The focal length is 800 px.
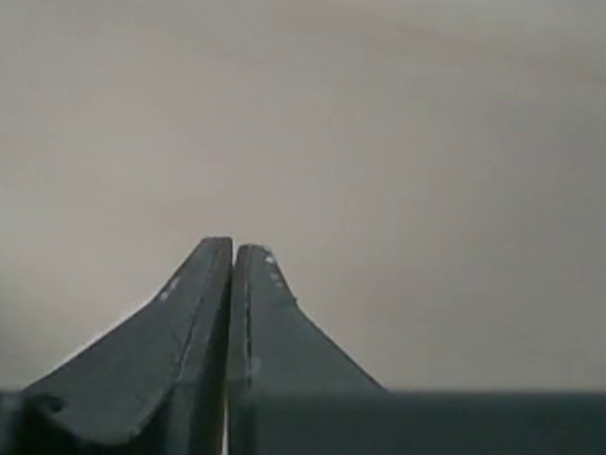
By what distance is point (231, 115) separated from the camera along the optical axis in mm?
484

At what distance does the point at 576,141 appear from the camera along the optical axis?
15.49 inches

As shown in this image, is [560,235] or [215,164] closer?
[560,235]

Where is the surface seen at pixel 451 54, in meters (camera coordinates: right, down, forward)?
(0.075, -0.088, 0.401)

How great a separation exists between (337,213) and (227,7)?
5.40 inches

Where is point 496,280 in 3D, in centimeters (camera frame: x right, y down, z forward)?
(10.7, 2.9, 45.2)

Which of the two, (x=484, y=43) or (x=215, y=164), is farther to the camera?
(x=215, y=164)

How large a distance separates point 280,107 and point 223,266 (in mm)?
339

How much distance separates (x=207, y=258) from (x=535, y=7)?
0.29 m

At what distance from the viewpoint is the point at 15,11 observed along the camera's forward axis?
52.7 cm

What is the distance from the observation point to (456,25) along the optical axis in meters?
0.39

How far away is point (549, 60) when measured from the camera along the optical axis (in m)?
0.38

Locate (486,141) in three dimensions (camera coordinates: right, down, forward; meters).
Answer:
(0.094, -0.045, 0.415)

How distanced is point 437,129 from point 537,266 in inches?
3.59

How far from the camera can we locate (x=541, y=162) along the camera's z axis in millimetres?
407

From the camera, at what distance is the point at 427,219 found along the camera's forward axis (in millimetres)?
454

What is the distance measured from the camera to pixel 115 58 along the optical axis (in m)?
0.51

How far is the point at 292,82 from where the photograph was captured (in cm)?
45.4

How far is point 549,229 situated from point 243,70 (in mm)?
193

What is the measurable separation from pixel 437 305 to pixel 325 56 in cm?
16.0
